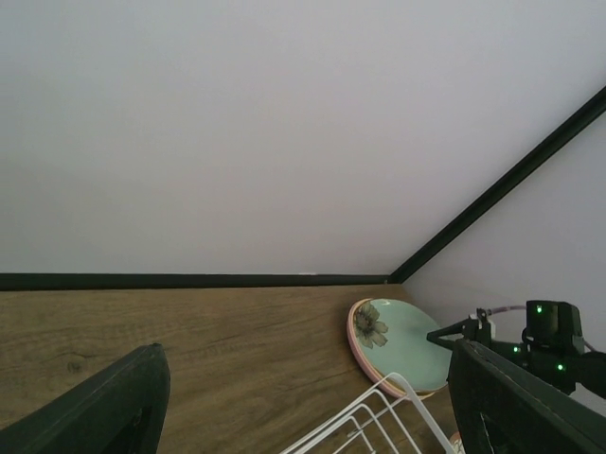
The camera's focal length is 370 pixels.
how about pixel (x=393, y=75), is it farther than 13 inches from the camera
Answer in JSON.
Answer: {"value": true}
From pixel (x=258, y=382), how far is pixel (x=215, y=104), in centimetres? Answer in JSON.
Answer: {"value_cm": 34.7}
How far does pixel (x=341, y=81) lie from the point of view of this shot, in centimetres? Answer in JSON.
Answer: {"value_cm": 42.0}
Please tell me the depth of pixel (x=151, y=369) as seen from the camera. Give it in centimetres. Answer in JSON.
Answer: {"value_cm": 8.5}
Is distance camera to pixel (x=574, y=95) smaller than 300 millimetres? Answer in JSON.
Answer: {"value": false}
